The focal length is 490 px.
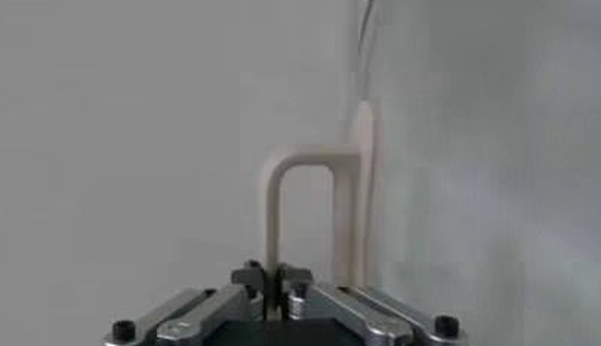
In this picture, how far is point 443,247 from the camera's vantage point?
14.08 inches

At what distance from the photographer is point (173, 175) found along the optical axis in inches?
21.99

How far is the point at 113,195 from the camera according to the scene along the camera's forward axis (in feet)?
1.83

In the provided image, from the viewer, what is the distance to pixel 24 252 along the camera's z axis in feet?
1.84

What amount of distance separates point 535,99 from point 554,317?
9.6 centimetres

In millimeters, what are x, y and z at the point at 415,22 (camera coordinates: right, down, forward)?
(84, -112, 372)

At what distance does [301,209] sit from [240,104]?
5.68 inches

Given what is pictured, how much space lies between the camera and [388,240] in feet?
1.63

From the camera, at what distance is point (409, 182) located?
1.382 feet

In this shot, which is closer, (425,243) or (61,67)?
(425,243)

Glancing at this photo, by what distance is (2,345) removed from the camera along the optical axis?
591 millimetres

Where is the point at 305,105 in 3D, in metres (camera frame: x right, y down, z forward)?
(0.004, -0.076, 0.553)

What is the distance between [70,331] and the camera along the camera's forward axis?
597mm

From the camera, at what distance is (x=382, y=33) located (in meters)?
0.46

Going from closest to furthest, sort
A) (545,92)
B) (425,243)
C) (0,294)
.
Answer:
(545,92) < (425,243) < (0,294)

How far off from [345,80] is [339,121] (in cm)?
4.7

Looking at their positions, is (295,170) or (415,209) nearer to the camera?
(415,209)

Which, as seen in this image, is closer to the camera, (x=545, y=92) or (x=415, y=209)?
(x=545, y=92)

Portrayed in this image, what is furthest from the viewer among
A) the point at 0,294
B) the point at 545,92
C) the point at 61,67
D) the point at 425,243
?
the point at 0,294

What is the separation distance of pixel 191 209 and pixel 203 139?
0.09 metres

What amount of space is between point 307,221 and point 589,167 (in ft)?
1.34

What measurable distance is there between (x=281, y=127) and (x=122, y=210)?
21.5cm

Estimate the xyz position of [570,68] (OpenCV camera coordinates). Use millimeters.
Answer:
(105, -41, 202)
